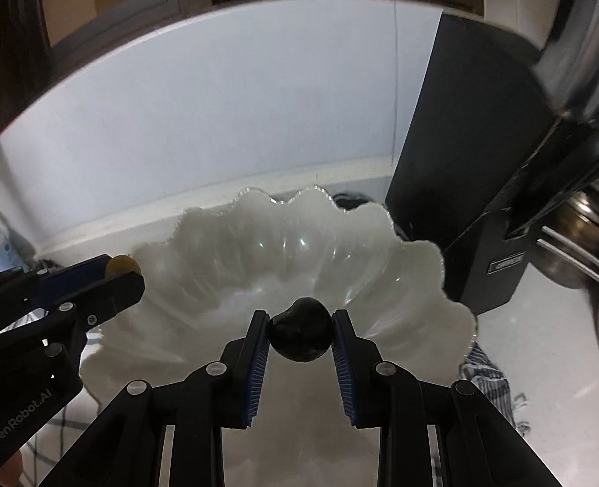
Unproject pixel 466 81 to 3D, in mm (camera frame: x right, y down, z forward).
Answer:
(97, -95, 115)

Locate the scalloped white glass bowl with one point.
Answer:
(217,250)

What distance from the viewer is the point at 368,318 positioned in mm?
211

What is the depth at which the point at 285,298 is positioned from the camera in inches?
9.58

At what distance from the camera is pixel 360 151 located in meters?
0.30

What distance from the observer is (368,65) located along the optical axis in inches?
8.75

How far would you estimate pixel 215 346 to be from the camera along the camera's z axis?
0.707ft

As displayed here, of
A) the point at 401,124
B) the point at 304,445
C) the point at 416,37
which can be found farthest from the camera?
the point at 401,124

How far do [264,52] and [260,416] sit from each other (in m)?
0.31

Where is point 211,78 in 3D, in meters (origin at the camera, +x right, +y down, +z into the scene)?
(-0.083, -0.156, 0.212)

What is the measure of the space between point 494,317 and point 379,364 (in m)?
0.21

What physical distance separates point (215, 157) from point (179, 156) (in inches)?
1.61

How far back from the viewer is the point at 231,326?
9.04 inches

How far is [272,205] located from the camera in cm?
25.7

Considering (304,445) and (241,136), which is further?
(241,136)

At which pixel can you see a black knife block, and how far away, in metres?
[463, 153], 0.141 metres

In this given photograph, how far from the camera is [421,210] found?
0.22 metres
